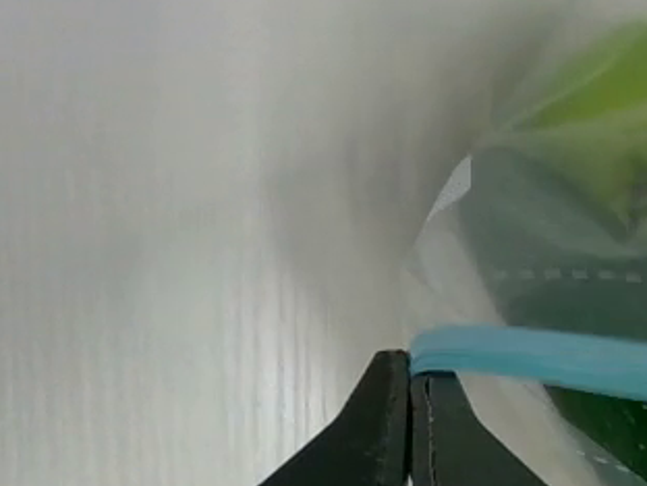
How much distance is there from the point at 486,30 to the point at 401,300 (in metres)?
0.09

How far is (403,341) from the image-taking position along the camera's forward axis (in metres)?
0.25

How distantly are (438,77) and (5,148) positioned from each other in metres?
0.12

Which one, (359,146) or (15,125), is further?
(359,146)

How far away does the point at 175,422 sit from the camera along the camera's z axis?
0.757 feet

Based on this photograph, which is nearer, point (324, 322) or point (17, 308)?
point (17, 308)

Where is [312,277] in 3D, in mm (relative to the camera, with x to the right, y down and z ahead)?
(-3, 10, 242)

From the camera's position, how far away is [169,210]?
0.23 meters

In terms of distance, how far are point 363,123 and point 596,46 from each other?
90mm

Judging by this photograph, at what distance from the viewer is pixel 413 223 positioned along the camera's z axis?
25.3 centimetres

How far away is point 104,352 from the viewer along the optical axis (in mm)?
223

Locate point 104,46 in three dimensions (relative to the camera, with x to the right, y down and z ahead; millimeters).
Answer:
(-56, -51, 218)

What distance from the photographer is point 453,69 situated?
0.25 m

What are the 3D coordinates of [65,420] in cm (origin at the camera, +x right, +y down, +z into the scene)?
(-6.8, 4.7, 22.0)

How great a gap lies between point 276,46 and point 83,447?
4.81 inches

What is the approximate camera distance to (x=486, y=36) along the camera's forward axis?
10.13 inches

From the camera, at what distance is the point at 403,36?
24.7cm

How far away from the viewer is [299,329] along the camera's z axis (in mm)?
242

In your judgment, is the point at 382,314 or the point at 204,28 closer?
the point at 204,28

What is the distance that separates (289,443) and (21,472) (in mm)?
73
